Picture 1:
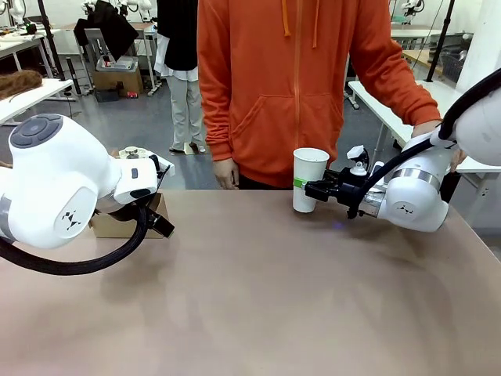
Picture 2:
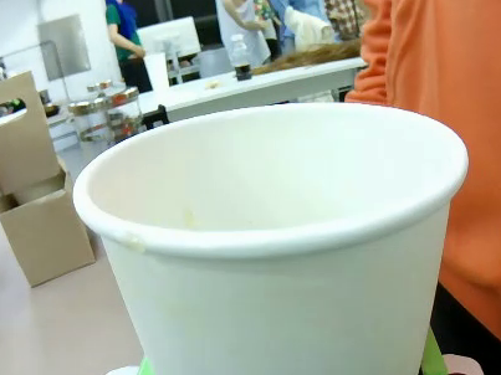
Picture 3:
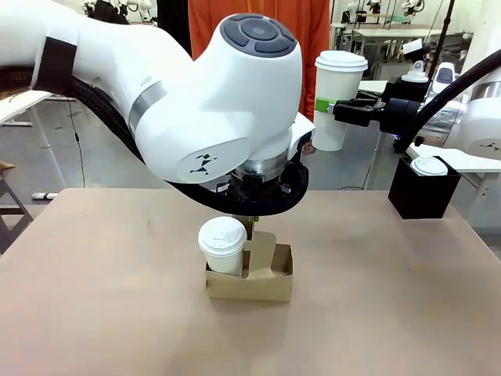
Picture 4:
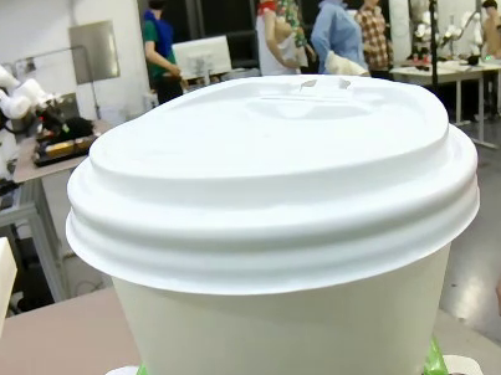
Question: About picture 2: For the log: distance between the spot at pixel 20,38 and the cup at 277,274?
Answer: Best guess: 6.617 meters.

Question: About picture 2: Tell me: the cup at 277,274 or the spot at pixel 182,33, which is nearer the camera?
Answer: The closer one is the cup at 277,274.

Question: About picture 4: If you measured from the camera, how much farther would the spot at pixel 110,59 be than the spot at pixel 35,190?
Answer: That's about 3.910 meters.

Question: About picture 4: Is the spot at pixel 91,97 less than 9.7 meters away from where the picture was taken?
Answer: Yes.

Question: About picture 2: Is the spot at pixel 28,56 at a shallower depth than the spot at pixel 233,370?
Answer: No.

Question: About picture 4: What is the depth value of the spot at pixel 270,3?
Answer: Looks like 3.064 meters.

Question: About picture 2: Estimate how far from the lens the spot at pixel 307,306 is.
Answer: It's 0.070 meters away.

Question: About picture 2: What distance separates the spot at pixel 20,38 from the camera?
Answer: About 5.477 meters from the camera.

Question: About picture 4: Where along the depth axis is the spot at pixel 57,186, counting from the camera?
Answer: Maybe 3.811 meters.

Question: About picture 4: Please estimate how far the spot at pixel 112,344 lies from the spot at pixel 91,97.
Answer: They're about 5.936 meters apart.

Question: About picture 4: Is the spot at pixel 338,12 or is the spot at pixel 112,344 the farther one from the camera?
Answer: Farther: the spot at pixel 338,12

